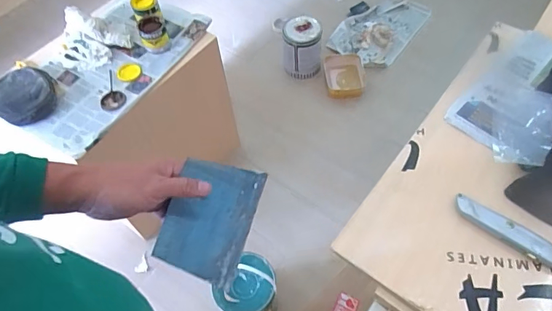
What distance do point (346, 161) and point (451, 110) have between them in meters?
0.912

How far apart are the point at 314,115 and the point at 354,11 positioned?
1.962ft

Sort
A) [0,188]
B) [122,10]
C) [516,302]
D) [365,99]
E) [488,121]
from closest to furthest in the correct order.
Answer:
[0,188], [516,302], [488,121], [122,10], [365,99]

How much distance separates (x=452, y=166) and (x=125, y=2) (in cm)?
106.2

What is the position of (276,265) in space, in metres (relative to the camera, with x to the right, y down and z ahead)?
(0.005, 0.351, 1.365)

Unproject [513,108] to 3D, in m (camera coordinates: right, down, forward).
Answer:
(0.351, -0.069, 0.603)

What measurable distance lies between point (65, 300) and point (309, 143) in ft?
4.575

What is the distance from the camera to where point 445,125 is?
2.094ft

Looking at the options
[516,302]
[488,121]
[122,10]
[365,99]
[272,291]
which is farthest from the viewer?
[365,99]

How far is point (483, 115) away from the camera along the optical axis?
2.093 ft

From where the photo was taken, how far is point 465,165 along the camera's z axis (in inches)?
23.44

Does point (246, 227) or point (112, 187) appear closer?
point (112, 187)

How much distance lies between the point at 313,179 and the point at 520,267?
3.388 ft

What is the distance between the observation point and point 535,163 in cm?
55.3

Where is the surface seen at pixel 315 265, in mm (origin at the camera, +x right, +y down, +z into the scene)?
(127, 345, 1334)

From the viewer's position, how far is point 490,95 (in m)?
0.652

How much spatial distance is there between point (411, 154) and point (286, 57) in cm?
128.6

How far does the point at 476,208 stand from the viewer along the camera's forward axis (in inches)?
21.41

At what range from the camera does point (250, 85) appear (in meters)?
1.813

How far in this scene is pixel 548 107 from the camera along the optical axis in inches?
22.79

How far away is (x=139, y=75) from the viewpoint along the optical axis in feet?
3.633

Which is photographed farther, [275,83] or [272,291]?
[275,83]

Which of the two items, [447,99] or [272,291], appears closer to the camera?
[447,99]
